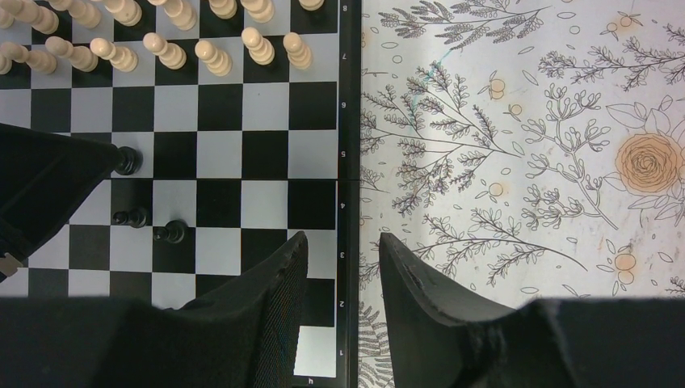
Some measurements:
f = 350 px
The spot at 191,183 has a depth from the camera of 0.236 metres.
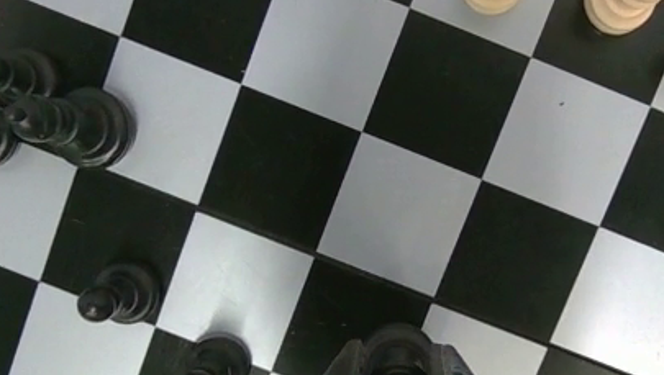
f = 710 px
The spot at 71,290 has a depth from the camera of 0.186 metres.
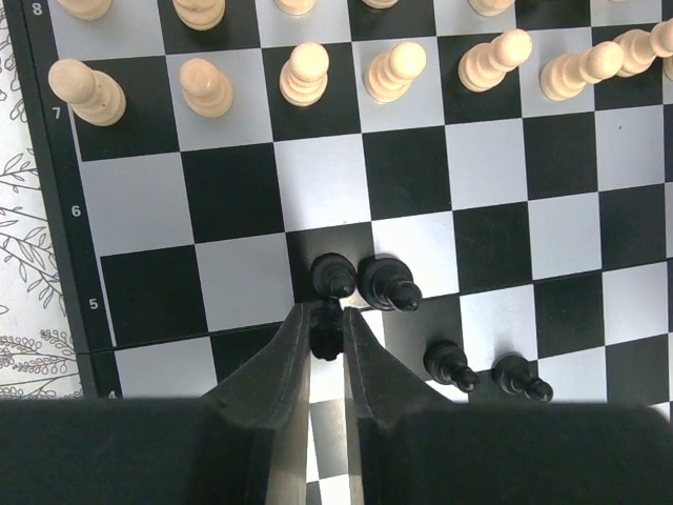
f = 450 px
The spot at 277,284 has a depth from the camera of 0.163 metres.
